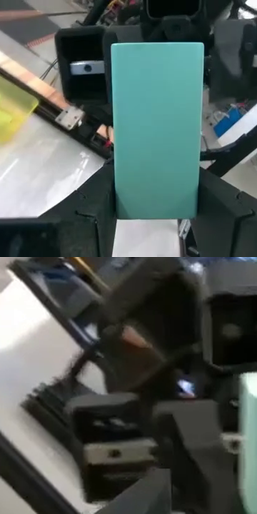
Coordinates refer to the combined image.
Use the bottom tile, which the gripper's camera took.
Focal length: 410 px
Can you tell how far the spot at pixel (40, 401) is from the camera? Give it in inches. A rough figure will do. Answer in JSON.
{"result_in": 168}
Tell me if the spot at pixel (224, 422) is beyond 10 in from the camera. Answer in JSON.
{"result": false}
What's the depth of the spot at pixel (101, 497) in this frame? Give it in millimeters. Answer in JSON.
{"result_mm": 214}
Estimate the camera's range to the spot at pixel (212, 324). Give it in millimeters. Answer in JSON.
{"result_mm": 200}
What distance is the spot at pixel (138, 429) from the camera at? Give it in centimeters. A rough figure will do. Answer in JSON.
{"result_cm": 21}
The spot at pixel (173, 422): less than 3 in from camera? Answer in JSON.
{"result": false}
